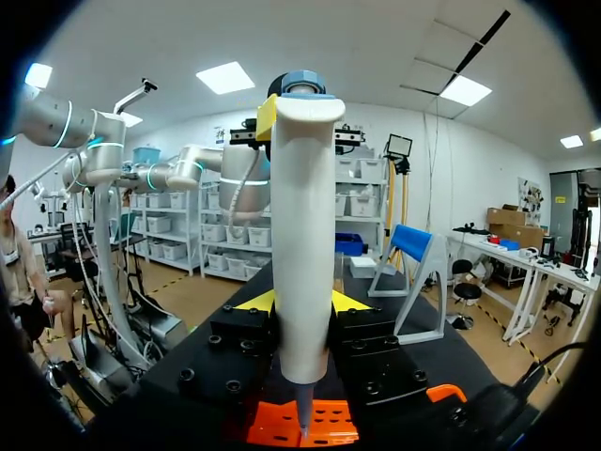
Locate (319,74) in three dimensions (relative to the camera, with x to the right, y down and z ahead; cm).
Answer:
(18.2, -172.7, 190.9)

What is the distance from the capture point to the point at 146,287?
1.836 meters

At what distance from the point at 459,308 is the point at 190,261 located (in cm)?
358.8

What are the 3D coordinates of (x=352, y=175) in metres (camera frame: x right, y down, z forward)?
(0.539, -0.494, 2.144)

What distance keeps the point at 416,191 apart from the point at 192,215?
11.286ft

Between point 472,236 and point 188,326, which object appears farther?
point 472,236

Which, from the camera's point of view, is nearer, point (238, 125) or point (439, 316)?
point (439, 316)

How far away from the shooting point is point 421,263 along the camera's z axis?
14.22 inches

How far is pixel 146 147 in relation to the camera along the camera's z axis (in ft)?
8.192

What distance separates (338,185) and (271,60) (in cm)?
177.2

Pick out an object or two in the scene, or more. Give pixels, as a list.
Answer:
- pipette (300,188)

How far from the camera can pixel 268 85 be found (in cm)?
215.5

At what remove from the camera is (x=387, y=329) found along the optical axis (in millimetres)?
70

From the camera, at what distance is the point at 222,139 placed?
9.380 feet

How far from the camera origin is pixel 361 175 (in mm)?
2183

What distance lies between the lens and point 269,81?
2.072m

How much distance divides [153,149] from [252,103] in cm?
200.5

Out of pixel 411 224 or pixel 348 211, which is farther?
pixel 411 224
